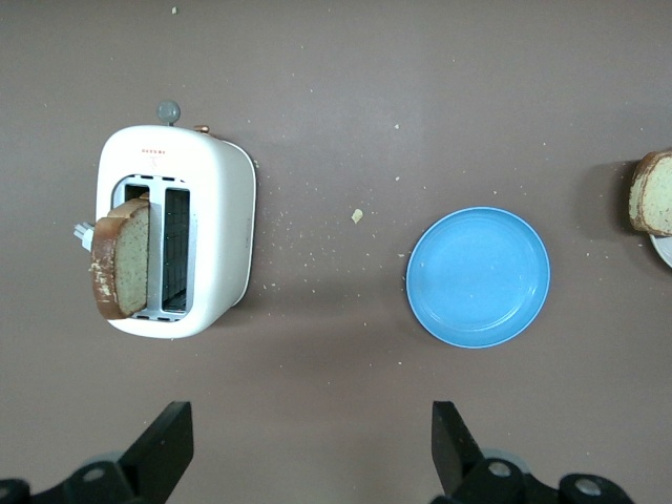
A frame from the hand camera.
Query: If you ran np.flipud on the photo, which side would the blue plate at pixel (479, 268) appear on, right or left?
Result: right
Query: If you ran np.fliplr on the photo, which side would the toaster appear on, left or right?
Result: right
